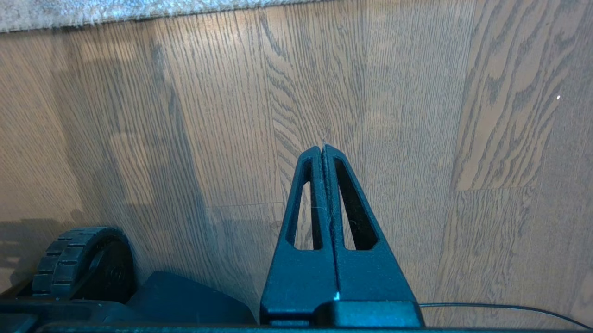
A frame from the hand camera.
> Please tell me the depth of pixel column 451, row 17 as seen from the camera. Answer in cm.
Around 34.2 centimetres
> Checking: how far is pixel column 262, row 223 from my camera right now in cm?
Around 47.0 centimetres
> What's the camera's distance to pixel column 510, row 101 in cm?
Around 38.3 centimetres
> From the camera, how far is pixel column 571, row 175 in cm?
Around 42.9 centimetres
> Could you figure out which of pixel column 192, row 104 and pixel column 499, row 256 is farther away?
Pixel column 499, row 256
> Give the depth of pixel column 536, row 182 relative to the camera. Answer in cm.
Around 43.3 centimetres
